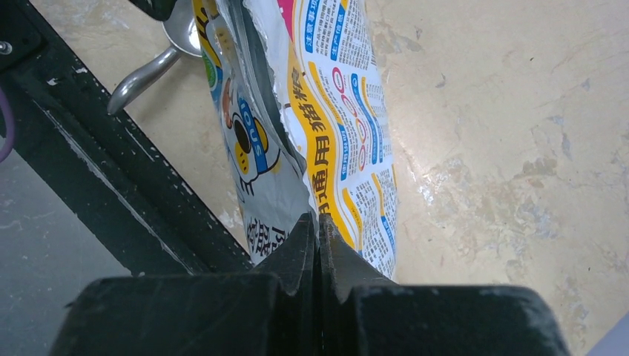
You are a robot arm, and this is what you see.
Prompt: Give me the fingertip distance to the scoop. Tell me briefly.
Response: approx 31.8 cm

